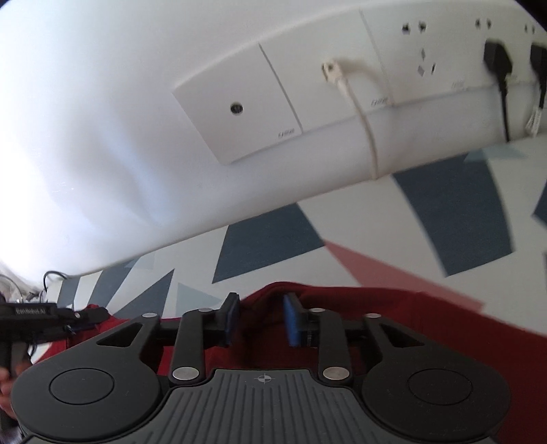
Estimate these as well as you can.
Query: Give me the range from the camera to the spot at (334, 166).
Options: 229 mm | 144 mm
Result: 229 mm
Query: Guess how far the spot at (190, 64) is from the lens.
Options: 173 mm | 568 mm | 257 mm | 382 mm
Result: 173 mm
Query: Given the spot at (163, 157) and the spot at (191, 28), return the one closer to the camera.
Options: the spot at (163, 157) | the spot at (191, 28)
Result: the spot at (191, 28)
